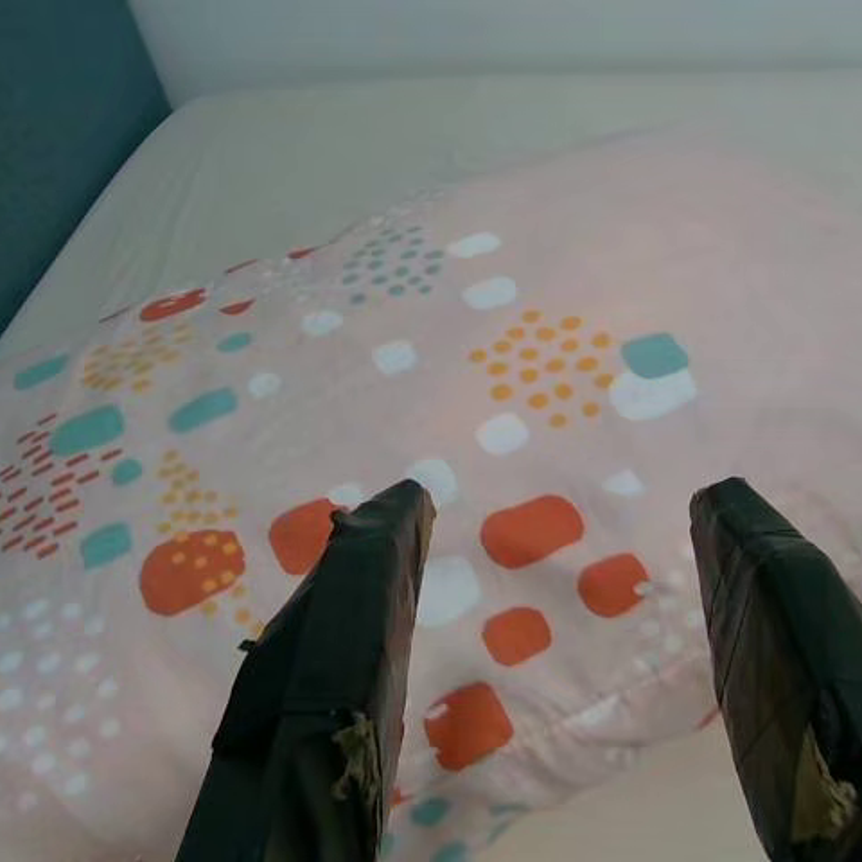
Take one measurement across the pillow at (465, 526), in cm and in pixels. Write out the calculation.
Physical span ≈ 27.0 cm
Opposite edges: (355, 229), (565, 796)
Apparent span = √((565 − 355)² + (796 − 229)²) = 605 px
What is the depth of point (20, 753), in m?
0.223
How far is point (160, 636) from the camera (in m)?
0.237
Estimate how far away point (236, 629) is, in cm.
23.8
